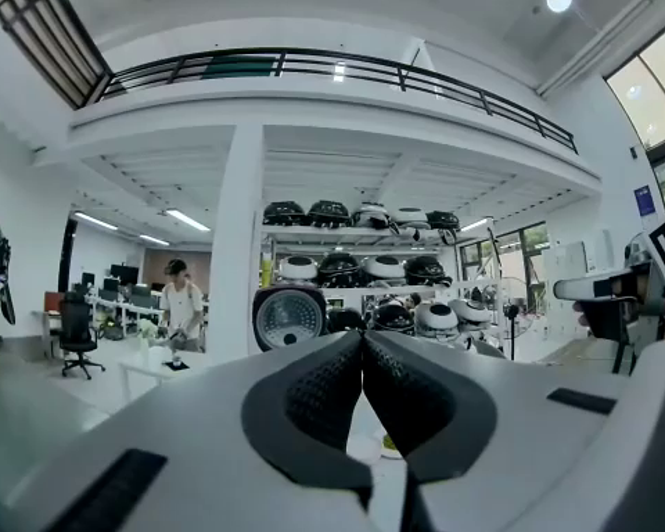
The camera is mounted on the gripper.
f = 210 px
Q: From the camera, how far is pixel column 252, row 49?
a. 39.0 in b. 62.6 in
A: b.
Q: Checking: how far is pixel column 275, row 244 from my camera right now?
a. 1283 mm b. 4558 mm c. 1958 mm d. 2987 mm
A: c.
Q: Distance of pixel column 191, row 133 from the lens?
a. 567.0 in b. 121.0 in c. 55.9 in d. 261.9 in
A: c.
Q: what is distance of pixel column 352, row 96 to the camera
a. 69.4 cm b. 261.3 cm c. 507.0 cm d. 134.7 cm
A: d.
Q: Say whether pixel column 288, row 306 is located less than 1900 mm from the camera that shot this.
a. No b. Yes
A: b.
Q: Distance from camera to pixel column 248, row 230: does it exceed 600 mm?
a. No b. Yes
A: b.
